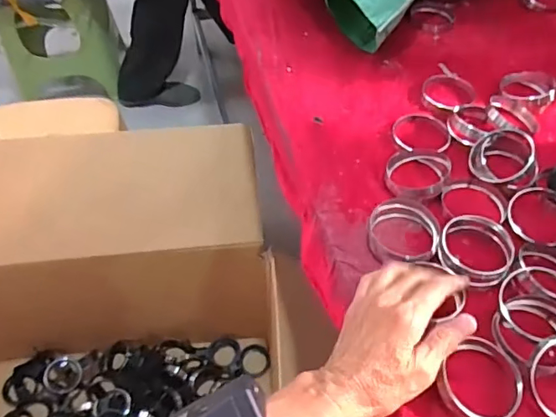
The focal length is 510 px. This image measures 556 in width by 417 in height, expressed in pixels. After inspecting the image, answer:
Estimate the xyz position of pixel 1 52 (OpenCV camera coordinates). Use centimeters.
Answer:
(-87.6, -49.5, 165.0)

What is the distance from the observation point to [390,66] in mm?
723

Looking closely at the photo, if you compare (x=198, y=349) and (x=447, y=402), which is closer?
(x=447, y=402)

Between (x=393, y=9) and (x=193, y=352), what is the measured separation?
86.2cm

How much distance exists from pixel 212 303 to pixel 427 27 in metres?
0.758

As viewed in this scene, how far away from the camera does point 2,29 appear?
157.7 cm

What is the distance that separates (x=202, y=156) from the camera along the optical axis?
0.952m

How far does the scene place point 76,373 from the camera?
3.705 ft

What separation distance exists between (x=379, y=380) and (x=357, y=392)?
0.019 meters

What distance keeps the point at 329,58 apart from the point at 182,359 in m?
0.759

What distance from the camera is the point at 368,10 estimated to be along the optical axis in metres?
0.674

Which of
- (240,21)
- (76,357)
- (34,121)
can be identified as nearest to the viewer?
(240,21)

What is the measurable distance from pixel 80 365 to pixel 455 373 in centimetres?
92.2

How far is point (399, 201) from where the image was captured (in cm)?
53.0

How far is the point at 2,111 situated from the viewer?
3.390 ft

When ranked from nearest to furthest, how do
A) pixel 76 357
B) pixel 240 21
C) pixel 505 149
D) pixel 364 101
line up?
pixel 505 149 → pixel 364 101 → pixel 240 21 → pixel 76 357

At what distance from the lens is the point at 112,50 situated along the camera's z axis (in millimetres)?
1739

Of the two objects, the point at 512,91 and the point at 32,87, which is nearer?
the point at 512,91

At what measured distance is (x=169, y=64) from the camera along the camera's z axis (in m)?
1.635

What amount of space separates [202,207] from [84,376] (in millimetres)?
498

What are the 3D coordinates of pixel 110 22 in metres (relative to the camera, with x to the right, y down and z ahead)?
(-0.590, -0.660, 1.825)

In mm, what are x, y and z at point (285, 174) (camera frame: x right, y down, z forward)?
(11, -45, 677)

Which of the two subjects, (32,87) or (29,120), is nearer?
(29,120)
